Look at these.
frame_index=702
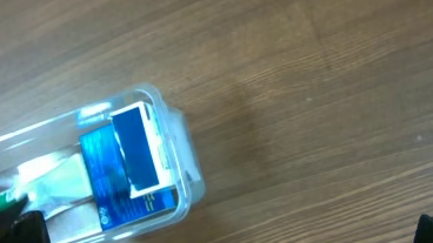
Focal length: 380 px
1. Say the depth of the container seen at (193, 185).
The camera is 43.6 centimeters from the container seen at (193, 185).
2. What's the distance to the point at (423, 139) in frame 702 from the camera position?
It's about 38.3 centimeters away.
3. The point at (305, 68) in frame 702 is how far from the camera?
Approximately 42.2 centimeters.
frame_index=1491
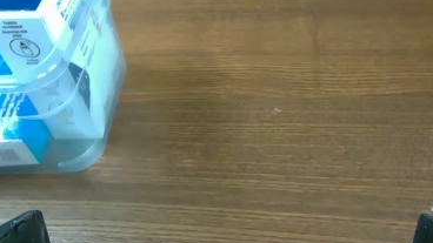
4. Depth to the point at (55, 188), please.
Somewhere near 26.2 centimeters.
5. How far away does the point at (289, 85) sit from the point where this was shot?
I'd say 29.9 centimeters.
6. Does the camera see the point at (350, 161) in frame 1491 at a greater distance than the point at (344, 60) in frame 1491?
Nope.
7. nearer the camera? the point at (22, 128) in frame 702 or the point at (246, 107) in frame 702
I'd say the point at (246, 107) in frame 702.
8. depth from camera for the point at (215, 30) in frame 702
45.4 centimeters.
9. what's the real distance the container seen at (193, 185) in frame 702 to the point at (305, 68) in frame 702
About 18.1 centimeters.
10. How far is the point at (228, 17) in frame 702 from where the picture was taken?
The camera is 45.2 centimeters from the point at (228, 17) in frame 702.
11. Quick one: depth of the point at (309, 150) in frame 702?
About 41.4 centimeters from the camera.
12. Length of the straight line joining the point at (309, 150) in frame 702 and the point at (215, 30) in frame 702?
About 17.9 centimeters.
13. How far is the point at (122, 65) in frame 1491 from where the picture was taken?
I'd estimate 30.8 centimeters.
